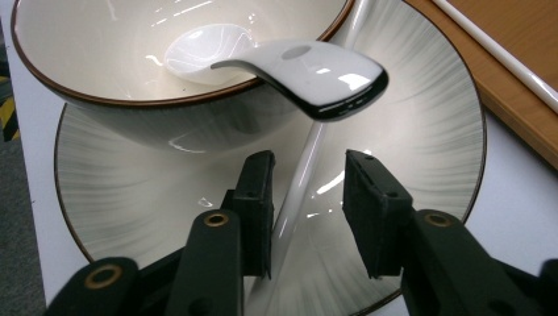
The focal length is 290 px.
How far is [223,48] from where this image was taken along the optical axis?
14.0 centimetres

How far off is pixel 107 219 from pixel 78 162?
1.16 inches

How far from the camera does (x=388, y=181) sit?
76mm

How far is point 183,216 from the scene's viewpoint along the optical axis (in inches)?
5.10

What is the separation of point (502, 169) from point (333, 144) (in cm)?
8.1

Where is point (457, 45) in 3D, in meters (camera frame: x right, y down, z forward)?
(0.104, -0.066, 0.165)

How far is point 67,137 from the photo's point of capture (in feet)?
0.409

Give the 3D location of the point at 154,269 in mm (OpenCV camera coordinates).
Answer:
(-27, 24, 61)

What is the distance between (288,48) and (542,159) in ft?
0.475

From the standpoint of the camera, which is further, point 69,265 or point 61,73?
point 69,265

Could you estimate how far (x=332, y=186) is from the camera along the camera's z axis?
0.131 m

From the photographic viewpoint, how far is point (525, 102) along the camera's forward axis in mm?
146

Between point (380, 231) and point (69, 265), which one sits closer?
point (380, 231)

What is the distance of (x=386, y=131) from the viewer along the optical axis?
5.50 inches

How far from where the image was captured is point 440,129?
126 mm

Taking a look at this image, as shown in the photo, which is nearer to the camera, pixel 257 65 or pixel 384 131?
pixel 257 65

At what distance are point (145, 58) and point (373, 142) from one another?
113 mm

